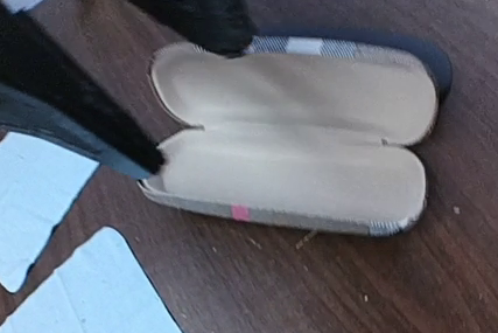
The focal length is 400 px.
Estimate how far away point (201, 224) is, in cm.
22.6
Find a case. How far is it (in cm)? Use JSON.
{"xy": [302, 125], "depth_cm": 22.1}
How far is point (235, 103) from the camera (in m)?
0.219
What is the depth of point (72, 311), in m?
0.215
